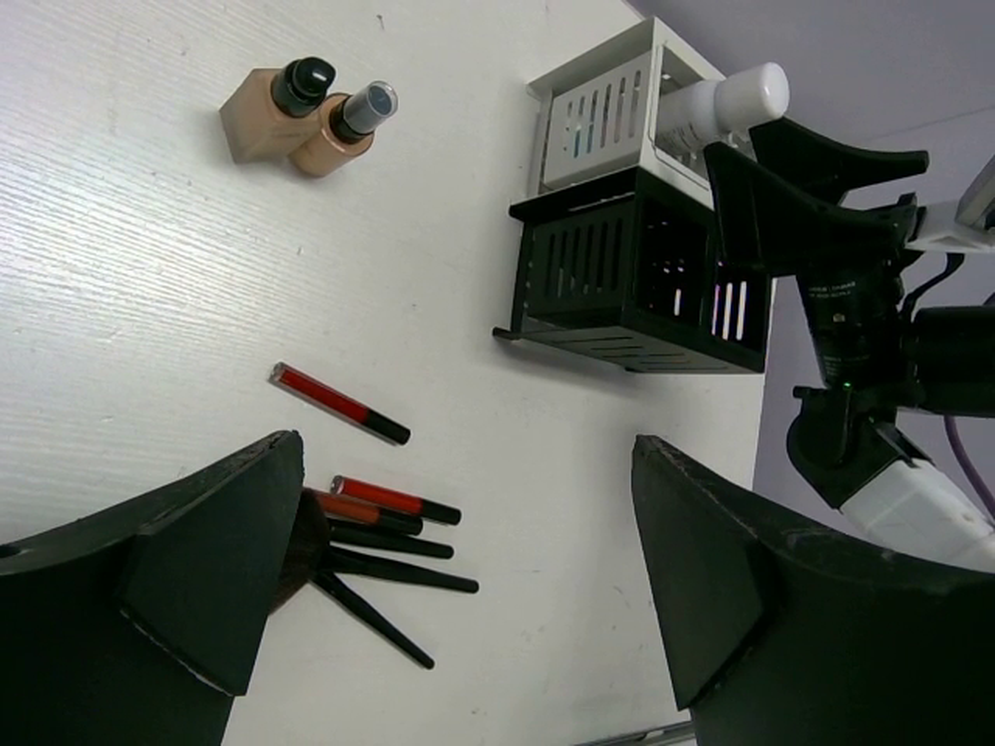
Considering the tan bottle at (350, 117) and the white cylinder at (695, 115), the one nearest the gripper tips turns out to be the tan bottle.
